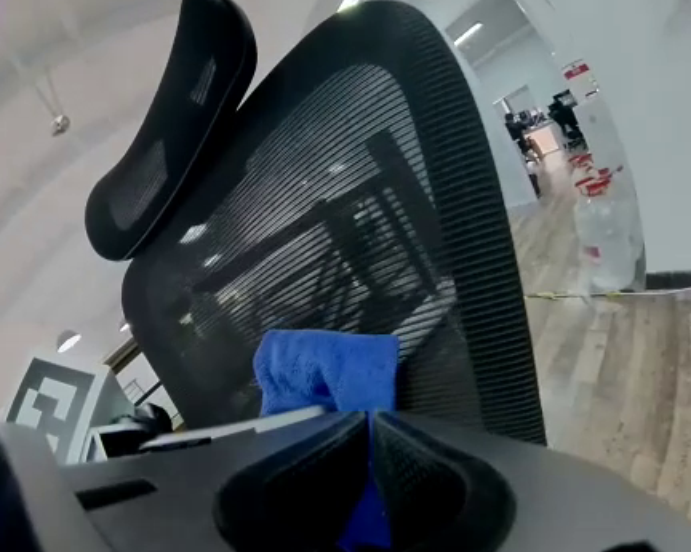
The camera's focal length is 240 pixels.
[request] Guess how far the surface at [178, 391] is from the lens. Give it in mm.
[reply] 296 millimetres.
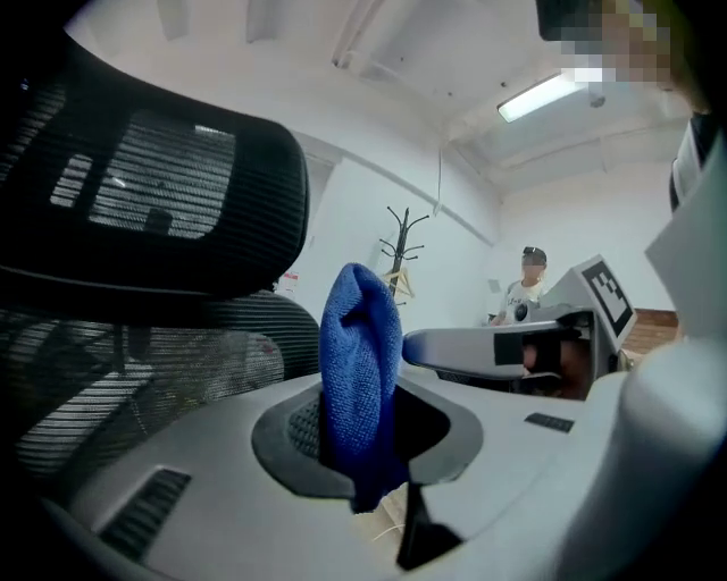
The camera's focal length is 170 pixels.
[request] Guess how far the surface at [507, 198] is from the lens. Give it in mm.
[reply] 2051 millimetres.
